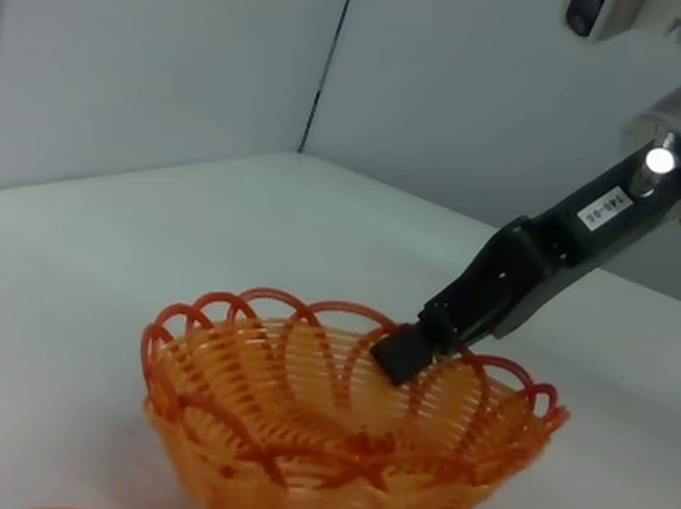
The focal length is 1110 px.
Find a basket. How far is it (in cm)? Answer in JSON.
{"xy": [318, 466], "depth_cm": 33.4}
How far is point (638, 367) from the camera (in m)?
0.642
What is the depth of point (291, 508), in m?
0.321
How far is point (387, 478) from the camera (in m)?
0.326
